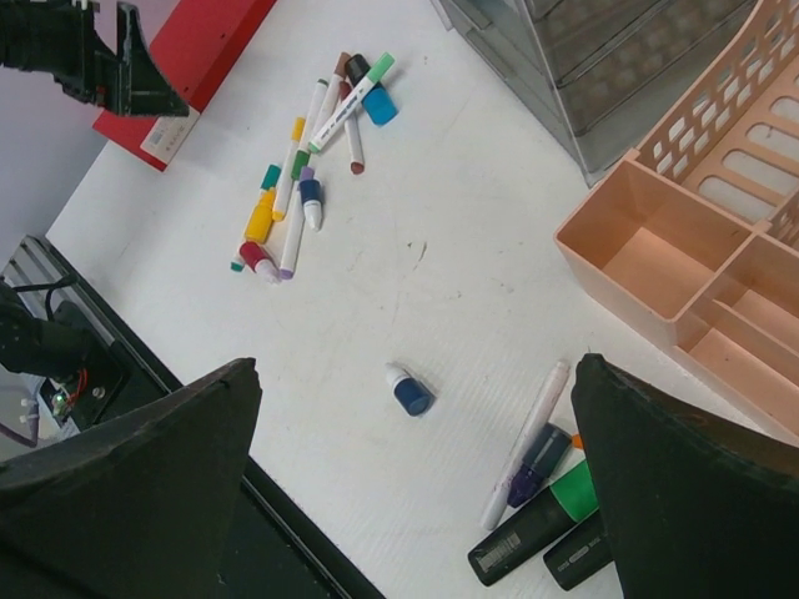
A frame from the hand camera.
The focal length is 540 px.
- Which is closer to the end-of-arm tool, the white pen @ <557, 377> or the peach file rack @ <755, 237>?
- The peach file rack.
